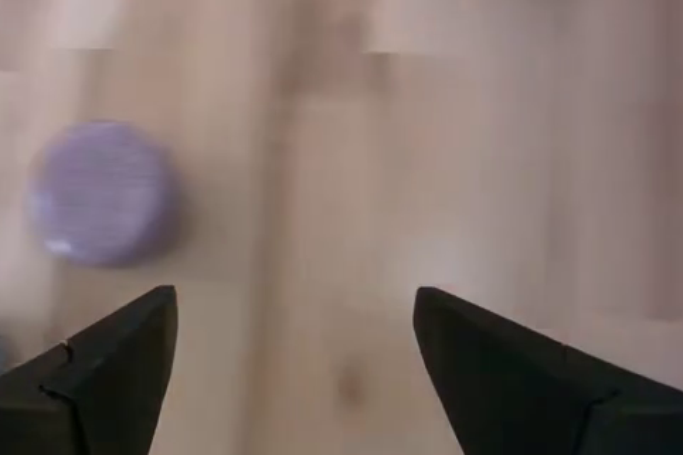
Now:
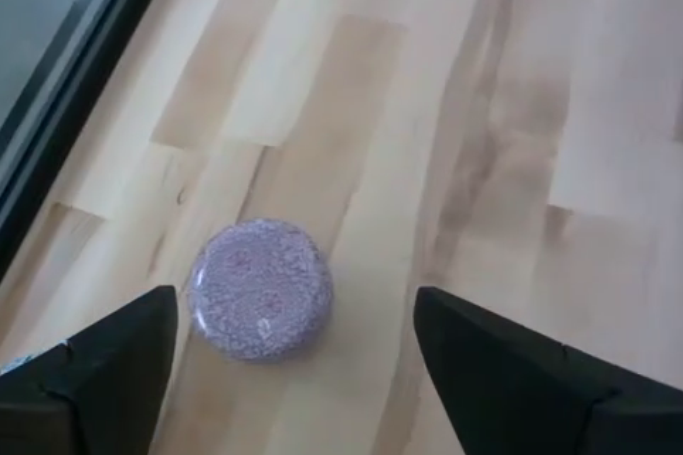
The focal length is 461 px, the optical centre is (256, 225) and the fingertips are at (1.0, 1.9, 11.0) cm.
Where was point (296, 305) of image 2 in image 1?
[144, 206]
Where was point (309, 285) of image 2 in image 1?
[154, 185]
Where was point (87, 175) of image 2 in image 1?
out of view
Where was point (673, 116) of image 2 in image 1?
out of view
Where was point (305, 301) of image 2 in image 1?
[151, 200]
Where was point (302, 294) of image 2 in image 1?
[148, 195]
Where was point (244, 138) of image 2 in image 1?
[69, 46]
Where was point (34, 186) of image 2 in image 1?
out of view
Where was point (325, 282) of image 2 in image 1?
[169, 177]
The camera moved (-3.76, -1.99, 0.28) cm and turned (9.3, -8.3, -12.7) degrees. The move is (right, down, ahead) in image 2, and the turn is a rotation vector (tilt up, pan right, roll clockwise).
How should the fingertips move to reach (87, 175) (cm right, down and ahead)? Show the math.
Same point in image 1: out of view, so can't triangulate
Depth ≈ 28.4 cm
Right of the camera = (x − centre x) × depth ÷ focal length = (87 − 256) × 28.4 ÷ 461 = -10.4 cm
Down from the camera = (y − centre y) × depth ÷ focal length = (175 − 225) × 28.4 ÷ 461 = -3.1 cm
Offset = (right, down, depth) − fingertips = (-10.4, -3.1, 28.4) − (1.0, 1.9, 11.0) = (-11.4, -5.0, 17.4) cm
If I closed now, would that point be between the fingertips? no
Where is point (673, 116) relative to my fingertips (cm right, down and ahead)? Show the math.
Same point in image 1: out of view, so can't triangulate
Depth ≈ 21.2 cm
Right of the camera ≈ 19.5 cm
Down from the camera ≈ -5.1 cm
Offset = (right, down, depth) − fingertips = (19.5, -5.1, 21.2) − (1.0, 1.9, 11.0) = (18.5, -7.0, 10.2) cm
If I closed now, would that point be between the fingertips? no
